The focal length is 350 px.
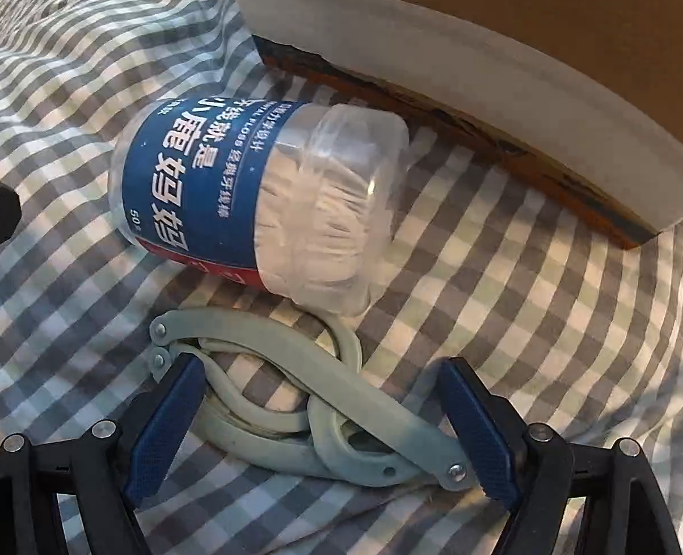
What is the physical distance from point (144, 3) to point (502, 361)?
287 mm

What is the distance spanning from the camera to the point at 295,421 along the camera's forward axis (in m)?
0.105

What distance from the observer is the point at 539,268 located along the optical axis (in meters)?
0.114

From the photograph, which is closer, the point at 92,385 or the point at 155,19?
the point at 92,385

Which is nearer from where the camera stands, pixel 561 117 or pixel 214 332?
pixel 561 117

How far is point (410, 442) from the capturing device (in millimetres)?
93

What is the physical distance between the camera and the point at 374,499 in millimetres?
96

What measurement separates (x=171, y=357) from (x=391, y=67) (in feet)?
0.441

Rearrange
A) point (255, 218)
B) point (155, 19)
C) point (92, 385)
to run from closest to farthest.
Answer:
1. point (255, 218)
2. point (92, 385)
3. point (155, 19)

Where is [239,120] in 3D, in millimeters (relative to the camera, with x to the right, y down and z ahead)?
(-27, -42, 84)

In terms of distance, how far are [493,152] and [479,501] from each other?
130mm

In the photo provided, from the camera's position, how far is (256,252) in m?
0.085

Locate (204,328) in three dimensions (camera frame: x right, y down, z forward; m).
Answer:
(-0.047, 0.018, 0.114)

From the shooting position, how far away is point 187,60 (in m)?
0.164

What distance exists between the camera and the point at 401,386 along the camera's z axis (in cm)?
10.6

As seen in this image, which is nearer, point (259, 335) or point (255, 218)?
point (255, 218)

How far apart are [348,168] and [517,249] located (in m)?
0.078

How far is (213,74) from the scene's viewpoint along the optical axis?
6.51 inches

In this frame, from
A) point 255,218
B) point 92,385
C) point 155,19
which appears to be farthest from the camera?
point 155,19

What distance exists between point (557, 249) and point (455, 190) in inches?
1.88

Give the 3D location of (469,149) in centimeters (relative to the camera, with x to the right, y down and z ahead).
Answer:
(5.5, -5.3, 13.4)

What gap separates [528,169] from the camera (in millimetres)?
119

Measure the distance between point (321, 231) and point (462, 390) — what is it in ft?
0.195
